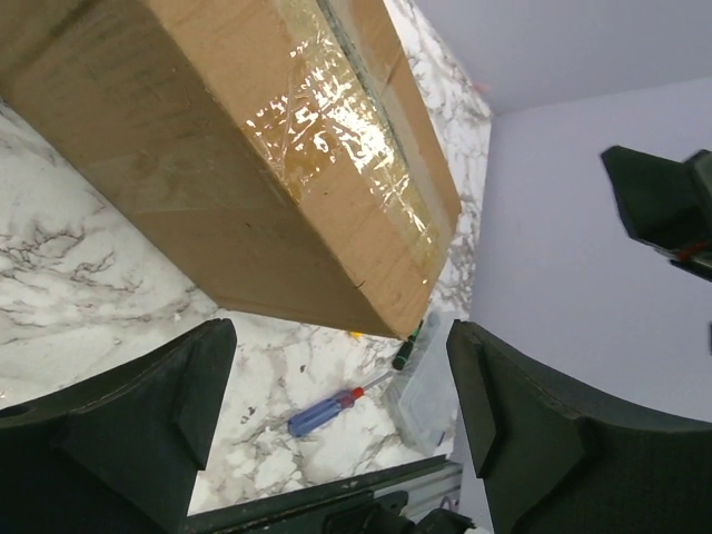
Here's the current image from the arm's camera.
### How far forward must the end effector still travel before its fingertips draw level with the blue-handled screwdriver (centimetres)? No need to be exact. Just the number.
12

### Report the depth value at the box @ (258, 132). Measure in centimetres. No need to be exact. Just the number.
19

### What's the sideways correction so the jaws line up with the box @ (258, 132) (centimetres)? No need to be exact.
left: 4

